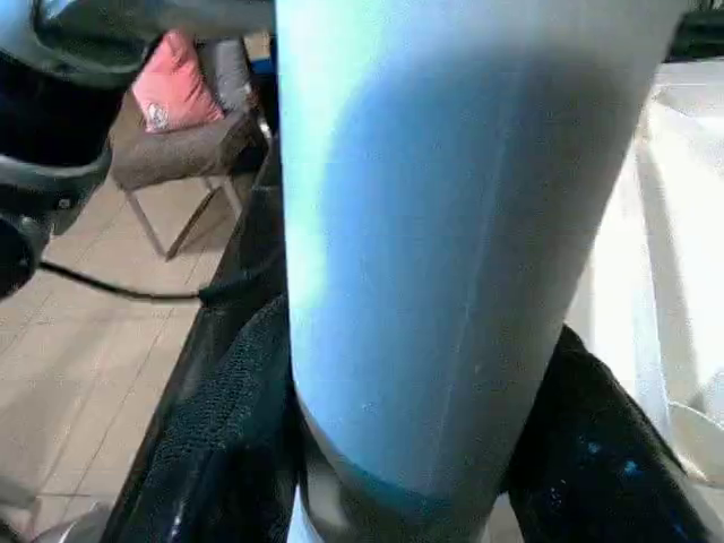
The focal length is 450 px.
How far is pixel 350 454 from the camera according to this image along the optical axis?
72 millimetres

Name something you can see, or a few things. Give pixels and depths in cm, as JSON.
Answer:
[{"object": "leg", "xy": [453, 225], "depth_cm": 5.3}]

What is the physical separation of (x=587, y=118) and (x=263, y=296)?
0.306m

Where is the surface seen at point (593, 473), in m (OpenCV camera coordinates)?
(0.034, 0.029, 0.064)

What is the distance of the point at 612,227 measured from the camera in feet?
0.982

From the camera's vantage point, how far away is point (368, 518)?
0.257 feet

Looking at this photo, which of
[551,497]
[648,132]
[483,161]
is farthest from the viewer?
[648,132]

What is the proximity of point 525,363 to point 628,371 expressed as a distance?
19.4cm

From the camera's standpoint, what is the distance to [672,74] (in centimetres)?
43.2

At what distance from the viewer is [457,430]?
6.8cm

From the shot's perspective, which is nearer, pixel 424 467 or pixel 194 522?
pixel 194 522

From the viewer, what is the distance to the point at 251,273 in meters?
0.354

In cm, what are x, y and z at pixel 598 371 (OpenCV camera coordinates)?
(4.0, 1.6, 7.4)

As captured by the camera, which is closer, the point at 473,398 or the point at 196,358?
the point at 473,398

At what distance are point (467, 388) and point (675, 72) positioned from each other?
1.695 feet

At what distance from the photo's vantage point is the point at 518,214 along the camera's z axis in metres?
0.052

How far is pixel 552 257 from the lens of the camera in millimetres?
57
